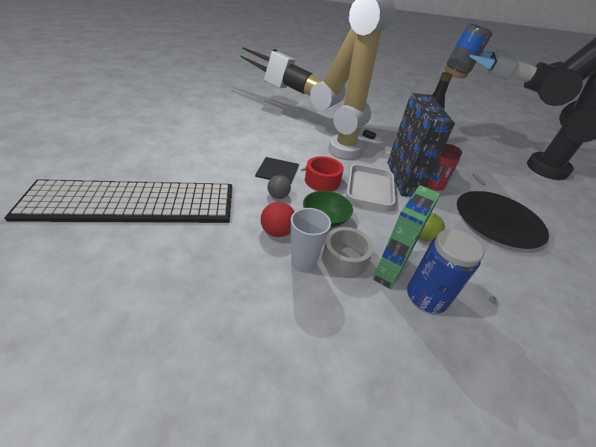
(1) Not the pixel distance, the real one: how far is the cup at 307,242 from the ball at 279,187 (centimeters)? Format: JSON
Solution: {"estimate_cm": 23.1}
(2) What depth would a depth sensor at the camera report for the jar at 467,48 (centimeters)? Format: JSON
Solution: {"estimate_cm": 89.8}
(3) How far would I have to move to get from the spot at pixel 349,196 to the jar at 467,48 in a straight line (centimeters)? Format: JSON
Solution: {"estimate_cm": 56.6}
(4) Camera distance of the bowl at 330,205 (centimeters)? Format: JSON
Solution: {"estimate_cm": 76.3}
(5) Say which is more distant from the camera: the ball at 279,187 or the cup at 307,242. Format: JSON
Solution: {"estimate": "ball"}
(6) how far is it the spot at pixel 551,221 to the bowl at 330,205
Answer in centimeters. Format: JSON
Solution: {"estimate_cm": 58.8}
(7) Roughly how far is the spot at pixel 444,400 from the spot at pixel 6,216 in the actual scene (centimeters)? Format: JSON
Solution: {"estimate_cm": 85.1}
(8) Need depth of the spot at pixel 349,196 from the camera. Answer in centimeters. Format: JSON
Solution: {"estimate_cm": 78.5}
